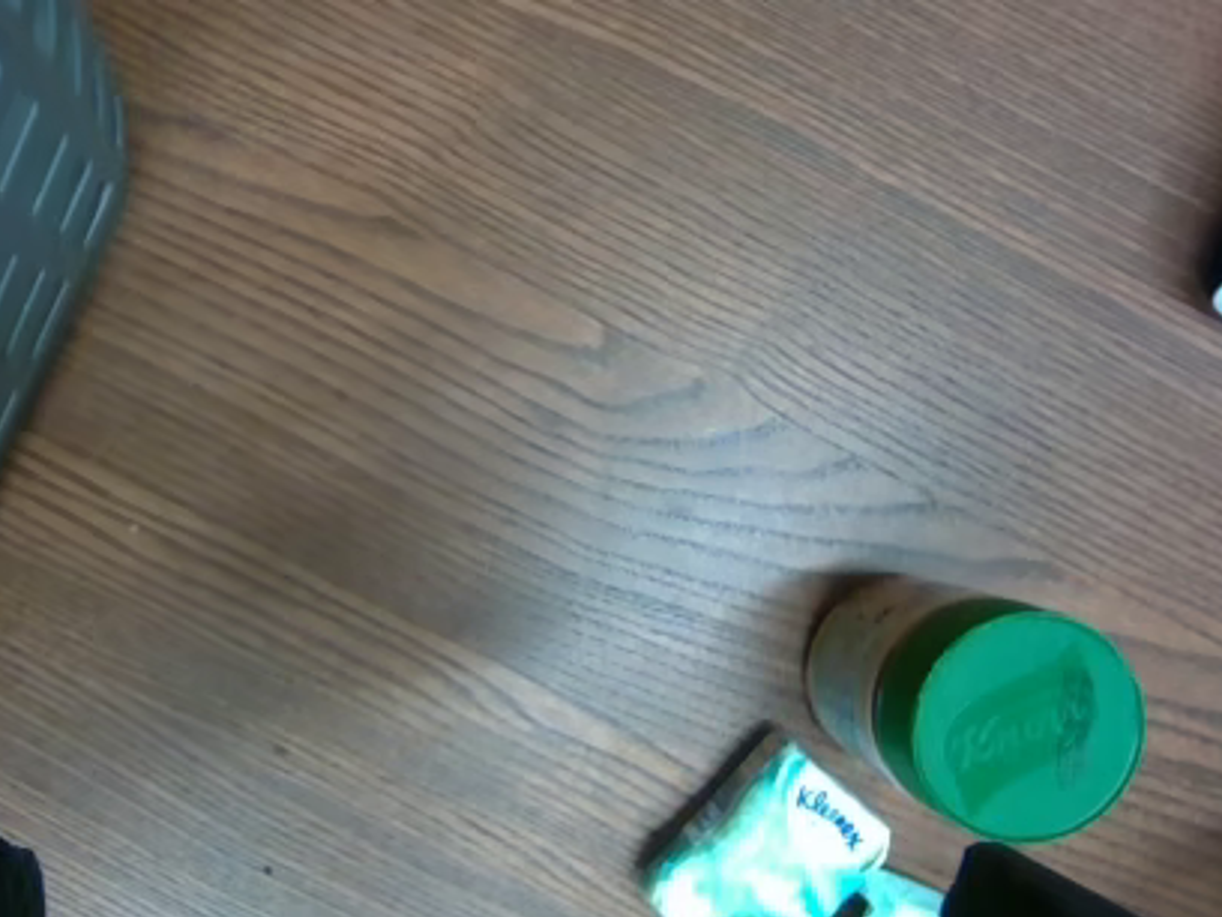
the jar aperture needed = 5.9 centimeters.
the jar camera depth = 26.3 centimeters.
